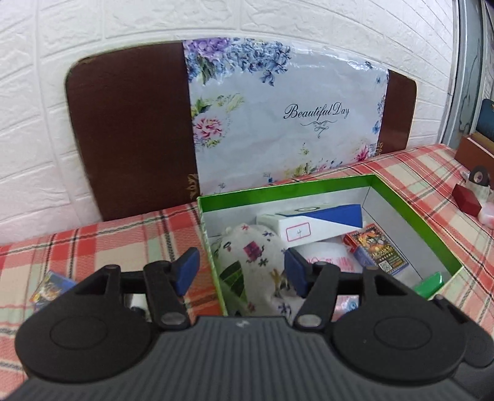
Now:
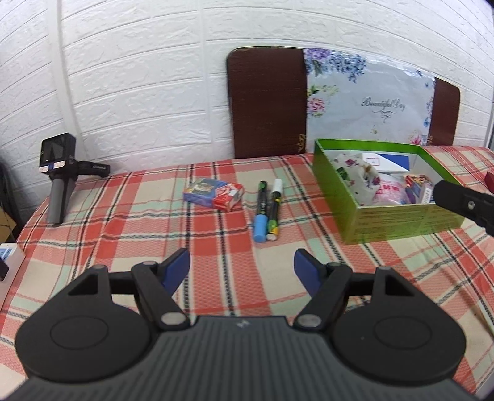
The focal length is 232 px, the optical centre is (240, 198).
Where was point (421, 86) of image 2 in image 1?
[371, 82]
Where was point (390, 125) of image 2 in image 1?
[328, 139]
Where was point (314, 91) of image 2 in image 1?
[202, 108]
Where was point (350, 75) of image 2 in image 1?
[264, 74]
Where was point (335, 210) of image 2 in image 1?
hidden
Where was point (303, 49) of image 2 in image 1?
[183, 43]
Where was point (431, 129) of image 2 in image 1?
[381, 134]
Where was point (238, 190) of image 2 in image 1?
hidden
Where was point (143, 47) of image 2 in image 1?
out of view
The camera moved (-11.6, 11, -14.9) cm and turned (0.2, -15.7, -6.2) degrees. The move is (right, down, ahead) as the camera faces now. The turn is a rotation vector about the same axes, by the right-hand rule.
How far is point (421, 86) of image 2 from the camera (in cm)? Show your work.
Match in image 1: (371, 82)
Lens distortion: too large to triangulate
Depth ≈ 45.6 cm
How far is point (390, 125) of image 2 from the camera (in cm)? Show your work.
Match in image 1: (328, 139)
Lens distortion: too large to triangulate
Depth ≈ 51.5 cm
